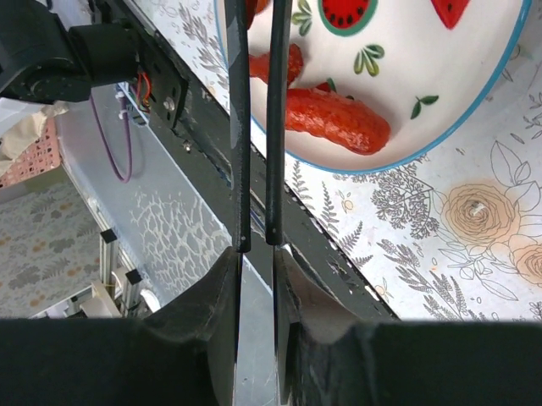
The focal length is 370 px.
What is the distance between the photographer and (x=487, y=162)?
0.661ft

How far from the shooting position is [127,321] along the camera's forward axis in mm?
33

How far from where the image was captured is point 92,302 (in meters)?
0.95

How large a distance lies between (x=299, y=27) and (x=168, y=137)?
24.4cm

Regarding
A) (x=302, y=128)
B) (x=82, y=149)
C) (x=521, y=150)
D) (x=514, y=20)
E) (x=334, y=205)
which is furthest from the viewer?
(x=82, y=149)

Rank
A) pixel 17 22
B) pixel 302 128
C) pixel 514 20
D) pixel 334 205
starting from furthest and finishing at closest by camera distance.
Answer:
1. pixel 17 22
2. pixel 334 205
3. pixel 302 128
4. pixel 514 20

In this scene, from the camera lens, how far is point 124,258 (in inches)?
30.68

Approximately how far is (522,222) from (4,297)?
7.449 ft

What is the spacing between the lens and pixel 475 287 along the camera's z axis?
0.23 m

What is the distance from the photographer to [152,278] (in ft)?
2.27

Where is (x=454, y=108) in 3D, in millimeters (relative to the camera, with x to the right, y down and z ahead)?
(93, -48, 188)

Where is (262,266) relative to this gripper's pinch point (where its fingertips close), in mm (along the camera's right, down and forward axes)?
(-4, 47, 241)

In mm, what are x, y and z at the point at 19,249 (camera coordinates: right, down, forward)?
(-1402, 257, 1975)

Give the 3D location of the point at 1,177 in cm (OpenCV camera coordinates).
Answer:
(-59.6, -5.7, 78.4)

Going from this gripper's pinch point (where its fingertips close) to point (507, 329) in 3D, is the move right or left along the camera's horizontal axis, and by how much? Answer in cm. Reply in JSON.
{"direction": "right", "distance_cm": 2.7}

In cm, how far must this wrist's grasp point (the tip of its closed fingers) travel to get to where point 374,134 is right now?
10.6

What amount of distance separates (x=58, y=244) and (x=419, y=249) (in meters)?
2.24

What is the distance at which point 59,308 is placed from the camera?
1.97 meters

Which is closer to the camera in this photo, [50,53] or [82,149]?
[50,53]

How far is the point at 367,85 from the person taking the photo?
0.743 feet

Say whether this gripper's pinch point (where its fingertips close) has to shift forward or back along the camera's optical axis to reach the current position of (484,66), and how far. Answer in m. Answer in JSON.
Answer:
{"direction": "forward", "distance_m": 0.023}

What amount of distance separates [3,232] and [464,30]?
2.44 m

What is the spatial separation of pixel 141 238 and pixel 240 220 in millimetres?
584

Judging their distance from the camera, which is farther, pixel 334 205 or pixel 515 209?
pixel 334 205

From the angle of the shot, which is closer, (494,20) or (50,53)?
(494,20)

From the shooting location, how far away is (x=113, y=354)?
0.03m

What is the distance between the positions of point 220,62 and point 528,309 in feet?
0.96
